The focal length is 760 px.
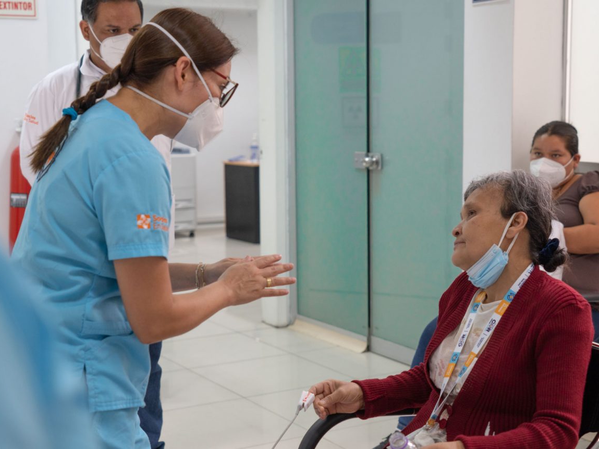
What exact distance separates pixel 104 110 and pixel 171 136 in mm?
212

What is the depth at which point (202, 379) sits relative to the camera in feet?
14.2

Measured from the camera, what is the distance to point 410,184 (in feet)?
14.7

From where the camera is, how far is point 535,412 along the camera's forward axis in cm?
171

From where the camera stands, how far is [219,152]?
10.6 m

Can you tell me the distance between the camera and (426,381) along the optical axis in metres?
2.06

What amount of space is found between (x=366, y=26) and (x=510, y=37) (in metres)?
1.37

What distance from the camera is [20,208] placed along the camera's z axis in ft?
13.4

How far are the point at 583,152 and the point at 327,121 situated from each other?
6.04 ft

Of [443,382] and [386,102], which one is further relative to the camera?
[386,102]

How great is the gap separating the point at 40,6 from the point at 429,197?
2.46m

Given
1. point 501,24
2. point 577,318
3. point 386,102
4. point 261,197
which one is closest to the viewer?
point 577,318

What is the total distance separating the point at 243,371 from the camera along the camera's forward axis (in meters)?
4.46

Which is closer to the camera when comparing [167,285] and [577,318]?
[167,285]

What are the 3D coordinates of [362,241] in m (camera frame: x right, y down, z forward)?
(0.41, 0.11, 4.91)

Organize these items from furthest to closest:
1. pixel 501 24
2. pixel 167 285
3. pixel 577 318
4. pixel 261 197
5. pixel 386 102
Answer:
pixel 261 197, pixel 386 102, pixel 501 24, pixel 577 318, pixel 167 285

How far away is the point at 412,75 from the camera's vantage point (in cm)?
439

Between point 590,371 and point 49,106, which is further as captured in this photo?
point 49,106

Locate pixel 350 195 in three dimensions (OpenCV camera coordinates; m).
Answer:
(0.33, -0.19, 4.98)

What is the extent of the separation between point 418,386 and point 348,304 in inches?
118

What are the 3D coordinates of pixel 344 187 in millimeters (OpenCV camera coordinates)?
(296, -246, 5014)

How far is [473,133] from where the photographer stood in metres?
3.74

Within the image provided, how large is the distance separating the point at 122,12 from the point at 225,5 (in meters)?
6.58
